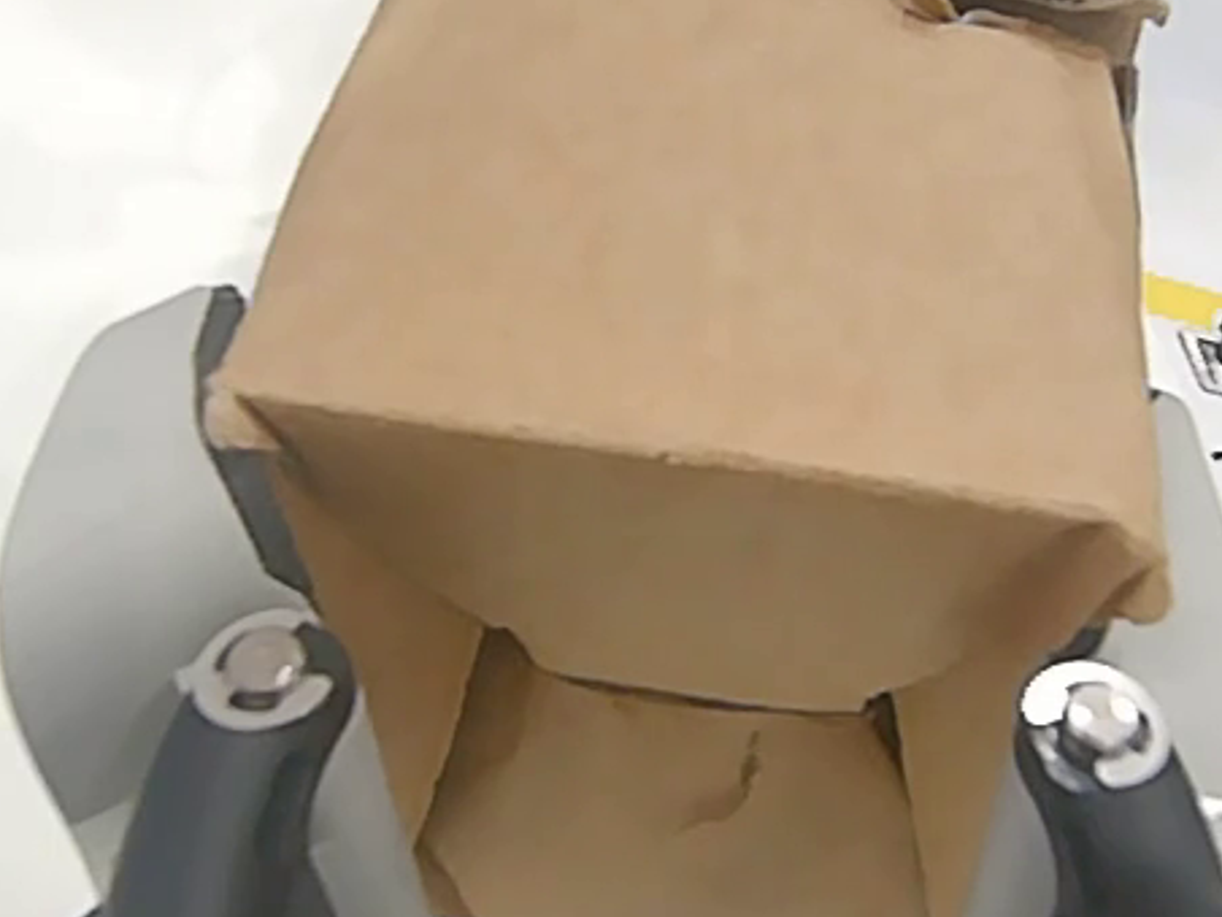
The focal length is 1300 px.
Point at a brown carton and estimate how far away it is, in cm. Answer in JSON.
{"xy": [682, 369], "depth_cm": 10.4}
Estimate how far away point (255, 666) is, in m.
0.086
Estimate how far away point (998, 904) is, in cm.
9.2
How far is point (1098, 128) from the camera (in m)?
0.122
